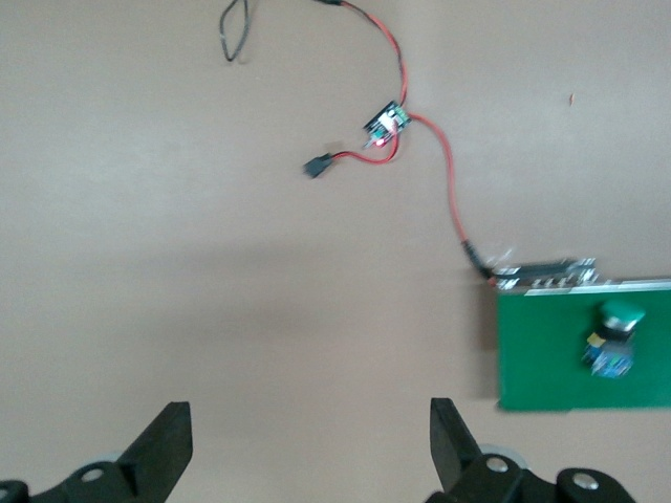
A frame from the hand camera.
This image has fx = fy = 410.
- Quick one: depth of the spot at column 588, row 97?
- Approximately 0.487 meters.
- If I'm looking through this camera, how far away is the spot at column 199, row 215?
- Approximately 0.569 meters.
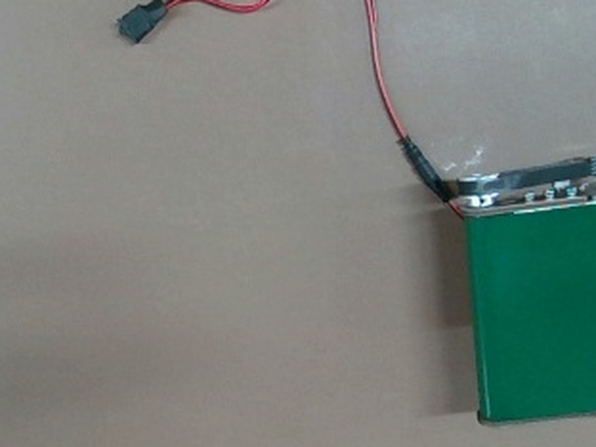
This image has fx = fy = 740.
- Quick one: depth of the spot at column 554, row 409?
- Approximately 0.542 meters.
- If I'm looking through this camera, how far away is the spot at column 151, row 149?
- Approximately 0.564 meters.
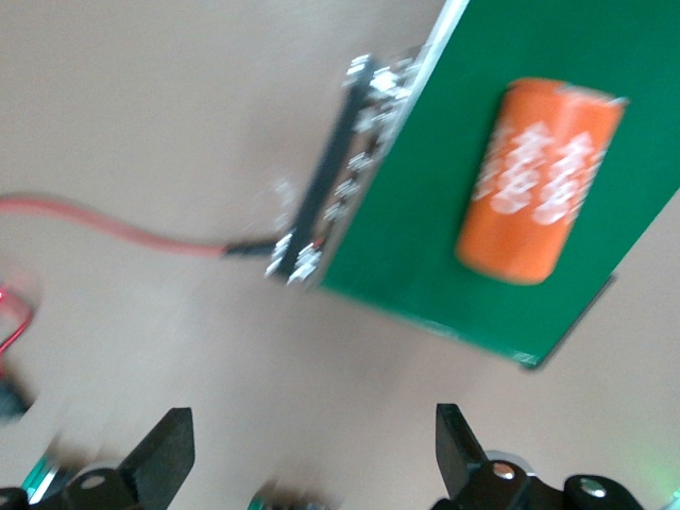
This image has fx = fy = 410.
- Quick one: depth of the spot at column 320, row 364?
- Approximately 0.332 meters.
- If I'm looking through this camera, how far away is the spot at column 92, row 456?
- Approximately 0.357 meters.
